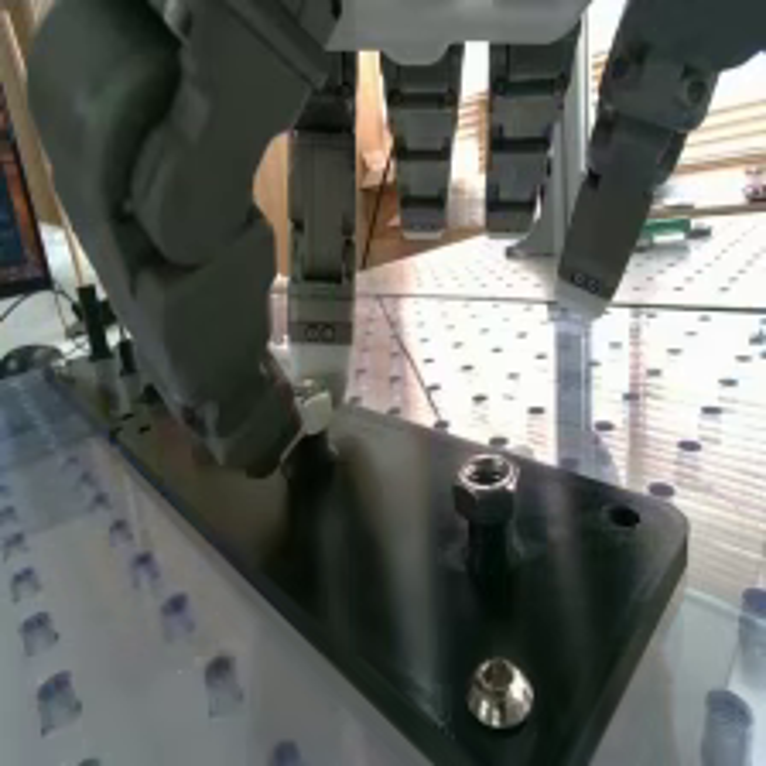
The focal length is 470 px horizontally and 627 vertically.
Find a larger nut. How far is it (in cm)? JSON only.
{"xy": [483, 487], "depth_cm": 9.0}
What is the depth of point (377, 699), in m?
0.078
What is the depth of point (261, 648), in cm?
9.4
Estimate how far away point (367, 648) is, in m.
0.083
